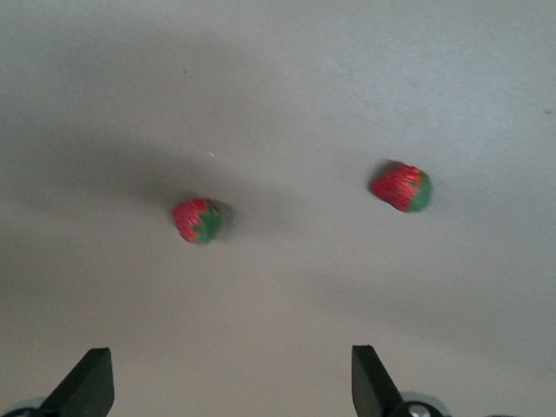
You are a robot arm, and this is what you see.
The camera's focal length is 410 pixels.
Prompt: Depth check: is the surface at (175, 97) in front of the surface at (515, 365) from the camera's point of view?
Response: Yes

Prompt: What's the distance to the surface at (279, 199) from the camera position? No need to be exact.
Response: Estimated at 30 cm.

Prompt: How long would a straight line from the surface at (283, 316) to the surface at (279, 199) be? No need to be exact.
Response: Looks like 10 cm.

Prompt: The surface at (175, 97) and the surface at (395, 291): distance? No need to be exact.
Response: My estimate is 22 cm.

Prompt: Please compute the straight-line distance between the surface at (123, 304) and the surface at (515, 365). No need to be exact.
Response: Around 33 cm.

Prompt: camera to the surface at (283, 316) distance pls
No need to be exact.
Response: The camera is 33 cm from the surface at (283, 316).

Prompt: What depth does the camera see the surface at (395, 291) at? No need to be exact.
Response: About 32 cm from the camera.

